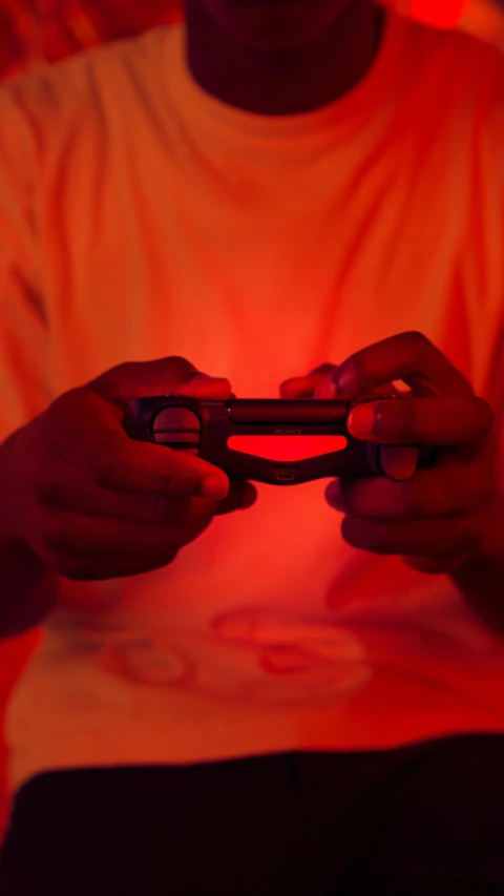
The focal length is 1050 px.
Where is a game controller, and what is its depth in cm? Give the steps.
Position in the image: (280, 445)
Edge pixels: (125, 416), (434, 460)
Size in the image = √((434 - 125)² + (460 - 416)²) = 312 px
Physical size ≈ 15.7 cm
Depth = focal length × physical size / size in the image = 1050 × 15.7 / 312 = 52.8 cm
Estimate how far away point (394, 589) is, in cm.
71.0
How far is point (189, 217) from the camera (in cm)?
71.4
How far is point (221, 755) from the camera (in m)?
0.62
